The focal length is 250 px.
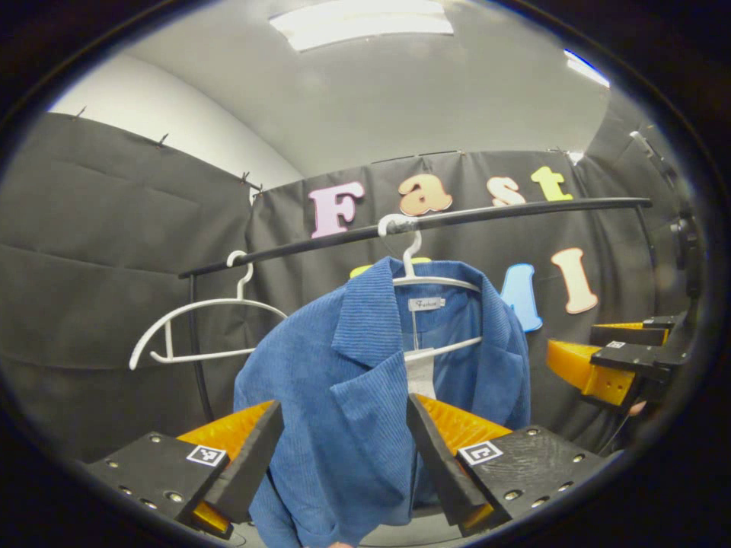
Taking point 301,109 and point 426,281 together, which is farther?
point 301,109

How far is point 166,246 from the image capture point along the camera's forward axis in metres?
0.723

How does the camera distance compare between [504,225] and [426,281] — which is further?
[504,225]

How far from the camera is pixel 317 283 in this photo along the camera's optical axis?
99.4cm

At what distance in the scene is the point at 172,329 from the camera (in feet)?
2.185

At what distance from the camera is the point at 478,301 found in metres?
0.305

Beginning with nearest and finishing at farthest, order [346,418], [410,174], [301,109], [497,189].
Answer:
[346,418] < [497,189] < [410,174] < [301,109]

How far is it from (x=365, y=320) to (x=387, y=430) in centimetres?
12.4

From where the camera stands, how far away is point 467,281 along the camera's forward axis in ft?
1.007

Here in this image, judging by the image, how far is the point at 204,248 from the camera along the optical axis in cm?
90.5

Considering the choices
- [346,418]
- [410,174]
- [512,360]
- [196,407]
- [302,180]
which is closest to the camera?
[346,418]

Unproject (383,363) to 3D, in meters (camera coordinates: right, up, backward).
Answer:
(0.017, -0.091, -0.205)

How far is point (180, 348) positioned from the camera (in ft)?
2.188

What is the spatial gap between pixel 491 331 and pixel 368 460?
0.224m

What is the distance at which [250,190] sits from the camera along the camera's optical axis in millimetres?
1322

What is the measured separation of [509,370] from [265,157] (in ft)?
8.967

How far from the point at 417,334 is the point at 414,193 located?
36.02 inches

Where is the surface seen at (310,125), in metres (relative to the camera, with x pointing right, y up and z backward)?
(-0.538, 1.783, -2.079)

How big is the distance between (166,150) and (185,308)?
1.178 meters

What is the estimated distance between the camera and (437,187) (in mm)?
1012

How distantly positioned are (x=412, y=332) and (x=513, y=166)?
1117mm

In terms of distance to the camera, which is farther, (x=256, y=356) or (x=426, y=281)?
(x=426, y=281)

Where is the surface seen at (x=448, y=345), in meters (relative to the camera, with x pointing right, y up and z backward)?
(0.110, -0.106, -0.296)
